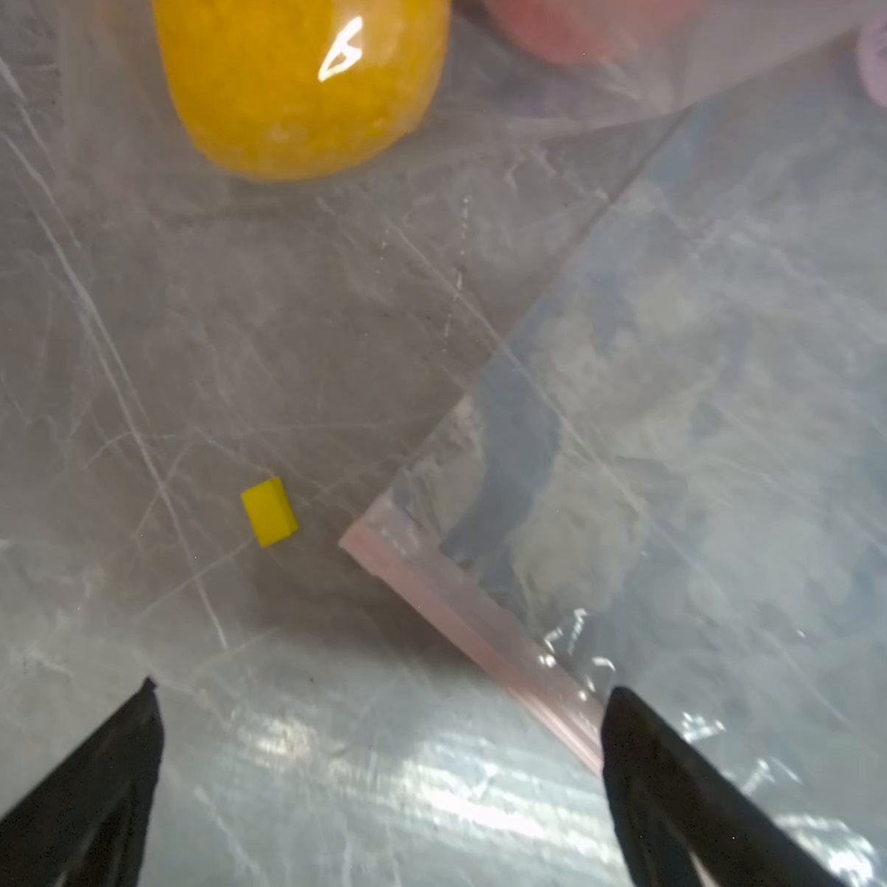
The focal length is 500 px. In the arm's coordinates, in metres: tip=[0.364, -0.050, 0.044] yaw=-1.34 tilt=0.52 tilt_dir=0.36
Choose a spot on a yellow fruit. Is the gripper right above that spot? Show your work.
Yellow fruit: pixel (298, 76)
Where the gripper would land: (396, 656)
Gap right in the picture ≈ -0.015 m
Gap up in the picture ≈ 0.111 m
Picture right, in the arm's axes = (cos(yaw), sin(yaw)) = (cos(-1.34), sin(-1.34)) = (0.229, -0.973)
Picture up, in the arm's axes = (-sin(yaw), cos(yaw)) = (0.973, 0.229)
Move = gap right × picture right + gap up × picture up = -0.015 × (0.229, -0.973) + 0.111 × (0.973, 0.229) = (0.105, 0.040) m
Target = tip + move = (0.364, -0.050) + (0.105, 0.040) = (0.469, -0.010) m
Distance to move = √(0.105² + 0.040²) = 0.112 m
Lined up (within 0.02 m)? 0.112 ≥ 0.02, so no
